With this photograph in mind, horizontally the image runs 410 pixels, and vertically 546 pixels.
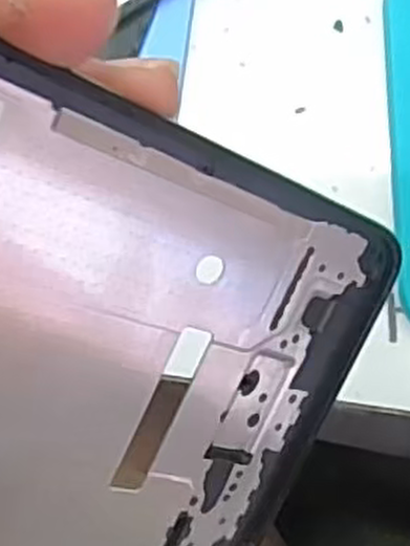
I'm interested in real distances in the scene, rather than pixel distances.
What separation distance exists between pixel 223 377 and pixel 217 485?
0.020 m

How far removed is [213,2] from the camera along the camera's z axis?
0.982 feet

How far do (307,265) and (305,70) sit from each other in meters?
0.187

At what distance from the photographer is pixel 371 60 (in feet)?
0.972

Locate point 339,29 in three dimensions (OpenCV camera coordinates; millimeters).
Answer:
(48, -87, 298)

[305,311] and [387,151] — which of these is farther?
[387,151]

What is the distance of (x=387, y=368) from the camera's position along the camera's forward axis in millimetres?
282

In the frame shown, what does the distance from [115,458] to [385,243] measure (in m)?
0.055

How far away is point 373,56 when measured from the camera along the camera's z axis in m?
0.296

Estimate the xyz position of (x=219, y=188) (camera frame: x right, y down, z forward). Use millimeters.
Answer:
(2, -11, 110)

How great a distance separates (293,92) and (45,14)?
0.730 ft

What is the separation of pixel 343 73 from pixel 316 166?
35mm

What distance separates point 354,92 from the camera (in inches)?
11.61

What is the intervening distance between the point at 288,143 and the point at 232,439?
0.179m

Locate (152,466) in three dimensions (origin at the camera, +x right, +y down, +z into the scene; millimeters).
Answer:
(-8, 29, 122)

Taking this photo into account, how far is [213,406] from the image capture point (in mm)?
126

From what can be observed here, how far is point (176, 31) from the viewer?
292 millimetres

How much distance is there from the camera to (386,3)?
11.68 inches

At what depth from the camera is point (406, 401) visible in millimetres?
280
